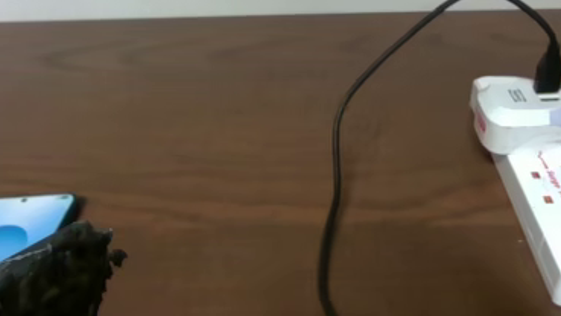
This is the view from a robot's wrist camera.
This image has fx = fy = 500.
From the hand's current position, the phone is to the left.
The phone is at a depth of 31.6cm.
